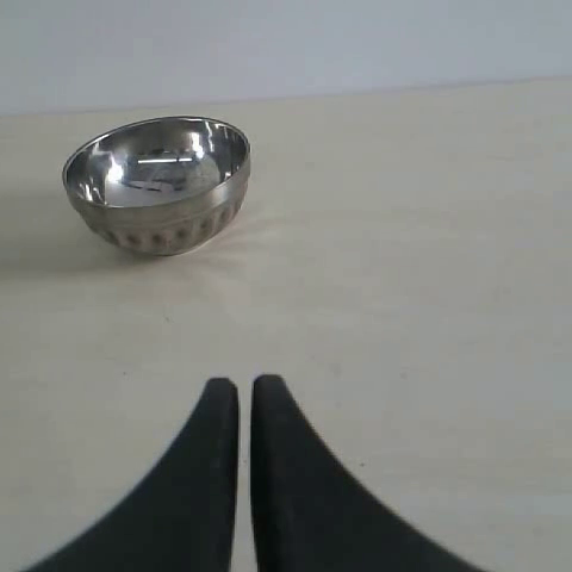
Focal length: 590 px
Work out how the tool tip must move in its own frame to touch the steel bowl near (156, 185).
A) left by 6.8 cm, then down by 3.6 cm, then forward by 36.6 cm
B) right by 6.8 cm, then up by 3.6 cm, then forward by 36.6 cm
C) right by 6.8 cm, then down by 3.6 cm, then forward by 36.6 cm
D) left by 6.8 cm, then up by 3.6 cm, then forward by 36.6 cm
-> A) left by 6.8 cm, then down by 3.6 cm, then forward by 36.6 cm
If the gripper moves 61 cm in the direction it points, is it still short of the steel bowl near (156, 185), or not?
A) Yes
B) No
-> B) No
